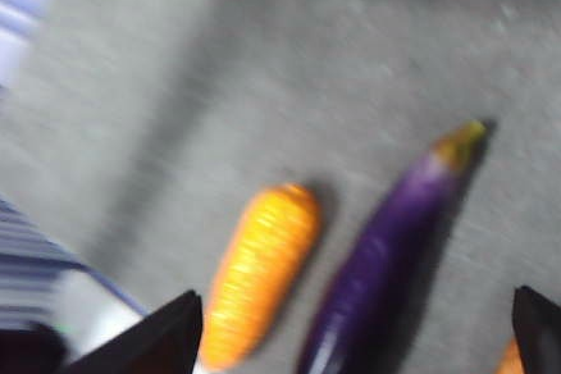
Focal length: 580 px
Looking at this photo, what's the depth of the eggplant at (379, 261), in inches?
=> Maybe 12.8 inches.
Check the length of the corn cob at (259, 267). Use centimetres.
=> 13.7 centimetres or so.
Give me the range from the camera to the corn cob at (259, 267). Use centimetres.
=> Its depth is about 37.6 centimetres.
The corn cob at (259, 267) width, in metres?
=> It's about 0.048 metres across.
